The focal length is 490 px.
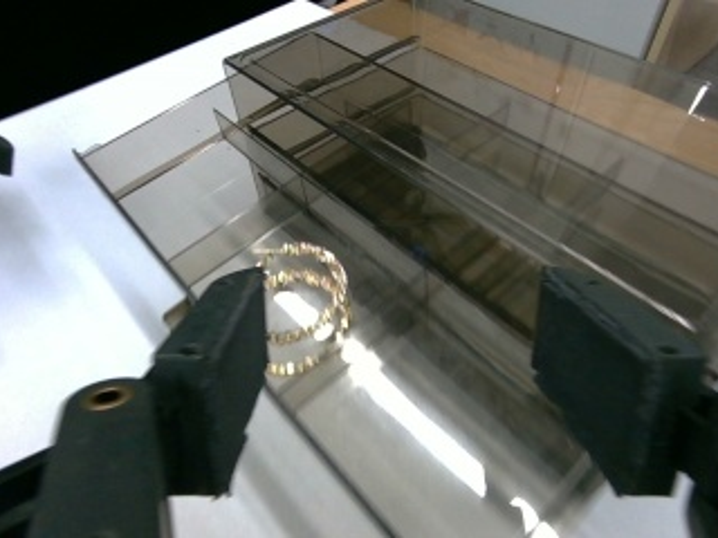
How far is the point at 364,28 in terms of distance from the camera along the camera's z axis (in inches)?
10.85

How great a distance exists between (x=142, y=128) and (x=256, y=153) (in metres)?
0.052

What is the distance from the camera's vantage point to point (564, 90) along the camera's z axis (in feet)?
0.838

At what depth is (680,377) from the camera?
0.068m

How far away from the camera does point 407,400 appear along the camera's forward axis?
23.0cm

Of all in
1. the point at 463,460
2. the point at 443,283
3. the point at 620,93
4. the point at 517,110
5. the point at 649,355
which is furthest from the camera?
the point at 517,110

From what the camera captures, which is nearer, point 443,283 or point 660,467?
point 660,467

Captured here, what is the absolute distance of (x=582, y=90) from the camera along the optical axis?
0.250m

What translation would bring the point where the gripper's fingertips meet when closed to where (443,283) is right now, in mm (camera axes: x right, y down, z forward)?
(21, -1, 60)

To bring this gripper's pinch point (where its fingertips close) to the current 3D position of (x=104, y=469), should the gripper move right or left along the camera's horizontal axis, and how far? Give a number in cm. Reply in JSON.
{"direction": "left", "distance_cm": 3.6}

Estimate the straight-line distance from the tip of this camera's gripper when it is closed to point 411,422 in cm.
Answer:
12.9

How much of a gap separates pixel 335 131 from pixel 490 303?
0.090 m

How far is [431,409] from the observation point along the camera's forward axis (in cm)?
22.7

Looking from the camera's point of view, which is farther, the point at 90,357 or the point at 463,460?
the point at 90,357

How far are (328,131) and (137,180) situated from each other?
0.096m

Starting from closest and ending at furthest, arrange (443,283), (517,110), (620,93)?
(443,283) < (620,93) < (517,110)

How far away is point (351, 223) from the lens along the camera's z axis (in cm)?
20.0

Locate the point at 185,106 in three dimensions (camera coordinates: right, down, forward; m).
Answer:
(-0.082, -0.077, 0.229)

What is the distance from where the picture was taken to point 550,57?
255 millimetres

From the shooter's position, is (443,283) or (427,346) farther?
(427,346)

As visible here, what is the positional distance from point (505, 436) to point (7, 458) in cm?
22.8

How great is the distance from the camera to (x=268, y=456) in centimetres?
21.7

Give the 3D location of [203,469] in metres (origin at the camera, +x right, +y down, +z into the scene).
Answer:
(-0.023, 0.029, 0.071)

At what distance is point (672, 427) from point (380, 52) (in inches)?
10.66

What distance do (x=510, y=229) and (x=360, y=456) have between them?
4.83 inches

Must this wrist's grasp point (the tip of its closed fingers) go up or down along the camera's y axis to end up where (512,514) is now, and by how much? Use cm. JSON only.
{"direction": "down", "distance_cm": 9.3}

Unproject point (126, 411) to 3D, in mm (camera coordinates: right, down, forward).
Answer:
(-30, 18, 62)
